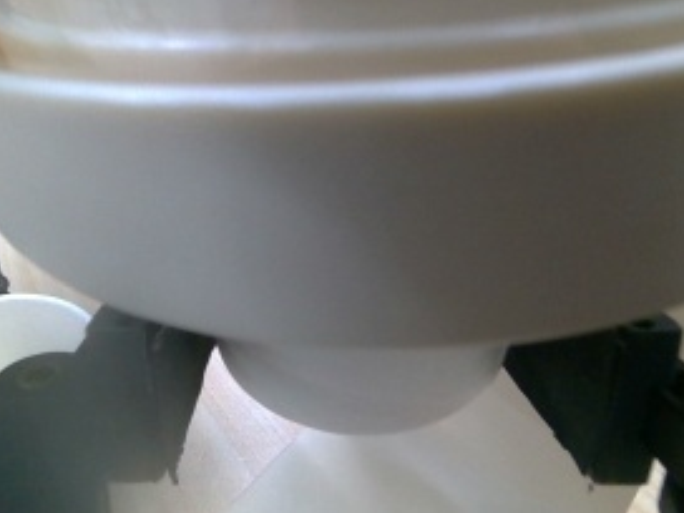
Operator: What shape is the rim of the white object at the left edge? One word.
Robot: Round
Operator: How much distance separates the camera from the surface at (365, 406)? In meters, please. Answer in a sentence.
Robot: I'd estimate 0.080 m.
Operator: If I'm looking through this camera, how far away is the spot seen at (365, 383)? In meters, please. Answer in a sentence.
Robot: That's 0.077 m.
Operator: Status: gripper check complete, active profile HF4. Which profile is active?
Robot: The active profile is HF4.
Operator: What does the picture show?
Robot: A large, pale, rounded object fills the upper part of the view between two dark gripper fingers, with a white cup-like object at the left and a pale surface below.
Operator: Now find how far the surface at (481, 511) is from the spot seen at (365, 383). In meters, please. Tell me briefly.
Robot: About 0.139 m, straight-line.
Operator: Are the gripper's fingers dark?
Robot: Yes, the gripper's fingers are dark.
